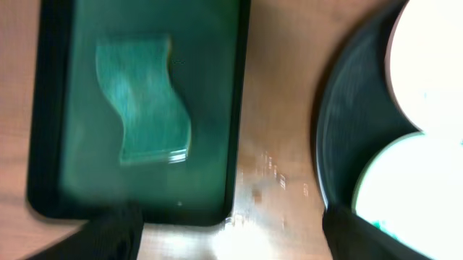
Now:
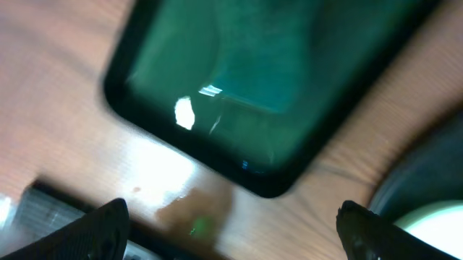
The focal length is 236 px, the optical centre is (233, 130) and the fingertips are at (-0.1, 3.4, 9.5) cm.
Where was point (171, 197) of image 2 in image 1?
out of view
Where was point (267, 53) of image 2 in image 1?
[153, 110]
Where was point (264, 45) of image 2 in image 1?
[148, 108]
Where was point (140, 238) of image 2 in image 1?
out of view
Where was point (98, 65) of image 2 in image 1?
[22, 187]
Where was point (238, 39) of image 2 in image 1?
[129, 111]
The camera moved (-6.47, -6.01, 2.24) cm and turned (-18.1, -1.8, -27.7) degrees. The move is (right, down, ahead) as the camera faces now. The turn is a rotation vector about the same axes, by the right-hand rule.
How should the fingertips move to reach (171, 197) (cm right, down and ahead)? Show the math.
In image 1: out of view, so can't triangulate
Depth by eye ≈ 27.3 cm
Right of the camera ≈ -7.1 cm
Down from the camera ≈ 7.9 cm
From the fingertips = (right, down, depth) - fingertips = (-7.1, 7.9, 27.3) - (-0.1, 3.4, 9.5) = (-7.0, 4.5, 17.8) cm
Between the fingers? no
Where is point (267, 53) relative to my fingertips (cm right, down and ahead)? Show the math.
In image 1: (153, 110)
Lens distortion: small
Without the rotation = (153, 110) rotated by (18.1, 1.8, 27.7) degrees = (192, -5)
Disparity in x = 192 - 267 = -75 px
Pixels from centre = 192 - 233 = -41 px
Depth = (focal length × move right - pixels from centre × move ahead) / disparity = (236 × (-6.47) - (-41) × 2.24) / (-75) = (-1526.92 - (-91.84)) / (-75) = -1435.08 / (-75) = 19.1 cm
Right of the camera = (x - centre x) × depth / focal length = (267 - 233) × 19.1 / 236 = 2.8 cm
Down from the camera = (y - centre y) × depth / focal length = (53 - 130) × 19.1 / 236 = -6.2 cm
From the fingertips = (right, down, depth) - fingertips = (2.8, -6.2, 19.1) - (-0.1, 3.4, 9.5) = (2.9, -9.6, 9.6) cm
Between the fingers? no
